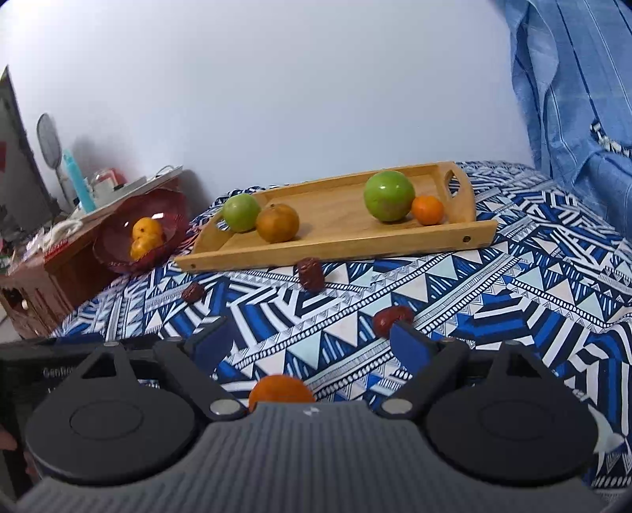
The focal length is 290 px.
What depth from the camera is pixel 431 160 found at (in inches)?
25.39

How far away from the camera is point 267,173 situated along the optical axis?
0.780 metres

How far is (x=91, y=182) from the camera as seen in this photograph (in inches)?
28.31

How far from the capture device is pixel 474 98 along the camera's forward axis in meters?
0.539

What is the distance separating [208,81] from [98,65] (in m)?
0.542

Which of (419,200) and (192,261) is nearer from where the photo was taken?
(419,200)

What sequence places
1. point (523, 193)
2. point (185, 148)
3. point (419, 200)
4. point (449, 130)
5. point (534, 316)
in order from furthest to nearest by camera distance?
point (185, 148) > point (449, 130) > point (523, 193) > point (419, 200) > point (534, 316)

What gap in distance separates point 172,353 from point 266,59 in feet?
2.439

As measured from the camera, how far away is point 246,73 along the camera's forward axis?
2.112 feet

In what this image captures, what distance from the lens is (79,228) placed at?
0.566 metres

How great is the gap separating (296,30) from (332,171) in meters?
0.379

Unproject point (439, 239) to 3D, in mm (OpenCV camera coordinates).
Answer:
(117, -12, 256)

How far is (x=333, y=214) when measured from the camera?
40.0 centimetres

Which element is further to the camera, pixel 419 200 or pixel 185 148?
pixel 185 148

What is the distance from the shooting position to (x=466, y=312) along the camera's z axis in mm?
198

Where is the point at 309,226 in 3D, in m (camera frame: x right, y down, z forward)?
(-0.005, -0.035, 0.389)

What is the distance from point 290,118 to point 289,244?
0.500 metres
